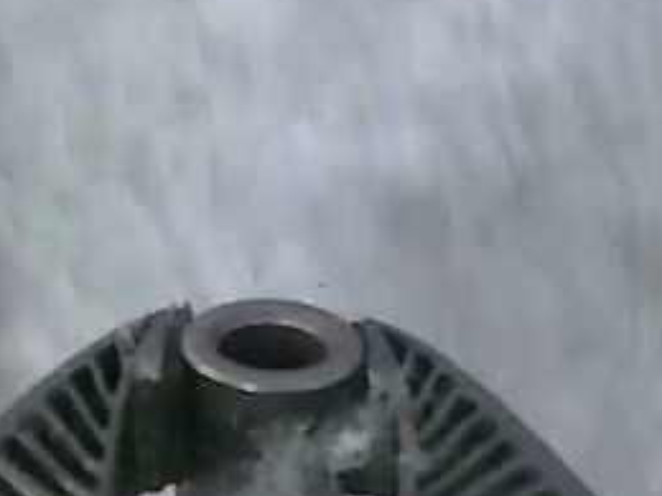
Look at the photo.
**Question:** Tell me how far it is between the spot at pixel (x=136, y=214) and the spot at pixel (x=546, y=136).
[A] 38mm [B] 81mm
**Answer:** [B]

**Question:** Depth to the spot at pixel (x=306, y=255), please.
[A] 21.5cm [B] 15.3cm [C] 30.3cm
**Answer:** [A]

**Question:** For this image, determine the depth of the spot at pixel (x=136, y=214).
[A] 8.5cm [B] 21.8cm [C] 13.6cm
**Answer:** [B]

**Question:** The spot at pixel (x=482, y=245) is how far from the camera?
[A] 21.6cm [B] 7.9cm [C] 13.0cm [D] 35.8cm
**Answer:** [A]

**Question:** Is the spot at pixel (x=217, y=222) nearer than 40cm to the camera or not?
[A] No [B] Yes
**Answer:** [B]

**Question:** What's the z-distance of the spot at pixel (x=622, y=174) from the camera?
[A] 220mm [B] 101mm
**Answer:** [A]

